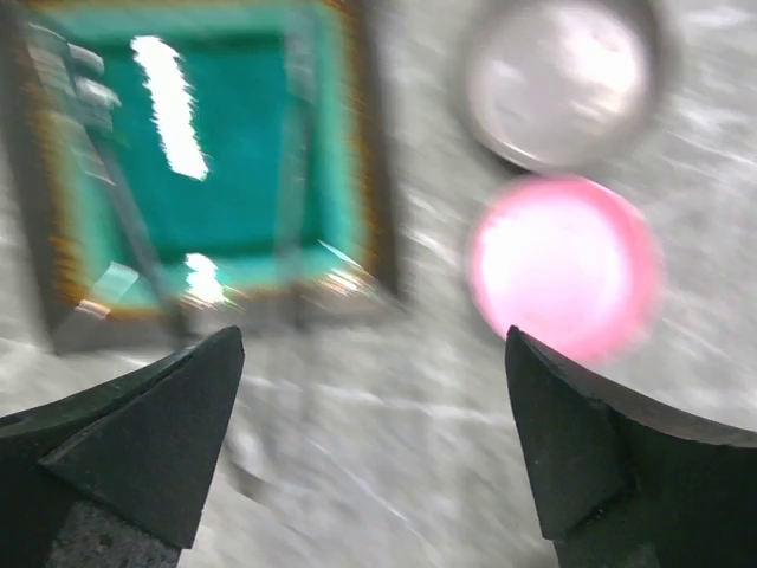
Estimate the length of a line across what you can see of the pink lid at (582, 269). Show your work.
Real size ≈ 12.1 cm
Edges: (474, 236), (656, 293)
Size in the image = √((656 − 474)² + (293 − 236)²) = 191 px
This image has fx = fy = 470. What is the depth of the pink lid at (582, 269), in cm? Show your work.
Distance from the camera = focal length × real size / size in the image = 470 × 12.1 / 191 = 29.8 cm
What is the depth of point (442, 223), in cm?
29.2
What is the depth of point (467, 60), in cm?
27.7
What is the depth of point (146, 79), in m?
0.251
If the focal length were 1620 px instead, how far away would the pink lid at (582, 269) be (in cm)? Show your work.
Distance from the camera = focal length × real size / size in the image = 1620 × 12.1 / 191 = 102.6 cm
